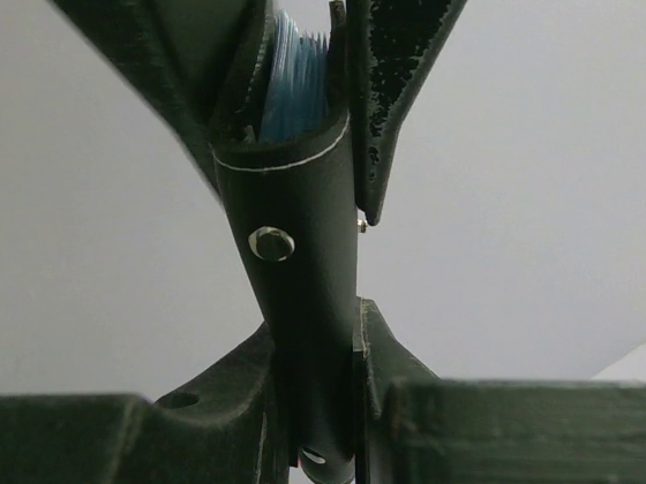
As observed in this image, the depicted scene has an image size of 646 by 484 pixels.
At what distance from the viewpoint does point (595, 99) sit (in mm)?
739

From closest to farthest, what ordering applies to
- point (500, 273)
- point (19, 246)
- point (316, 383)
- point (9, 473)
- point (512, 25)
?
point (9, 473) < point (316, 383) < point (19, 246) < point (512, 25) < point (500, 273)

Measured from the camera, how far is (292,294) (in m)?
0.09

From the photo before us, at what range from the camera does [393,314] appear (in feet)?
2.40

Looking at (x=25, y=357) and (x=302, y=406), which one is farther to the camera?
(x=25, y=357)

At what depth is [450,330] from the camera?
2.492ft

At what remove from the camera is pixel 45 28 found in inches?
23.87

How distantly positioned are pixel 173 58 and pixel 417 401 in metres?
0.06

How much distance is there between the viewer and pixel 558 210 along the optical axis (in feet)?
2.50

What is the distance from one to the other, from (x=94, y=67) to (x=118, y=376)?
0.40 metres

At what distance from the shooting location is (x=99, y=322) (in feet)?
2.21

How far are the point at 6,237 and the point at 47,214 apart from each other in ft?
0.18

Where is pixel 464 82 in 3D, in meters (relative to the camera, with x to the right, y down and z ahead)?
(0.198, -0.223, 0.687)

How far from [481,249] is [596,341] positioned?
0.959ft

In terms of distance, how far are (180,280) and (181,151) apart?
0.562 feet

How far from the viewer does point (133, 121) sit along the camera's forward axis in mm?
641

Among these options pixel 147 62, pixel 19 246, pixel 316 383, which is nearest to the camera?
pixel 147 62

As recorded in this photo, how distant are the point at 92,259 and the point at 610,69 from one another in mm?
792

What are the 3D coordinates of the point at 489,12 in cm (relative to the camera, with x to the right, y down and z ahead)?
(23.0, -31.7, 67.6)

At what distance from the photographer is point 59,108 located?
0.62m

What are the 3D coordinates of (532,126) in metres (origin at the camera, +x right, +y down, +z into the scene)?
(0.311, -0.172, 0.724)

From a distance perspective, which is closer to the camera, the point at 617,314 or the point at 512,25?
the point at 512,25

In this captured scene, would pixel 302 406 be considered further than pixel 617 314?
No
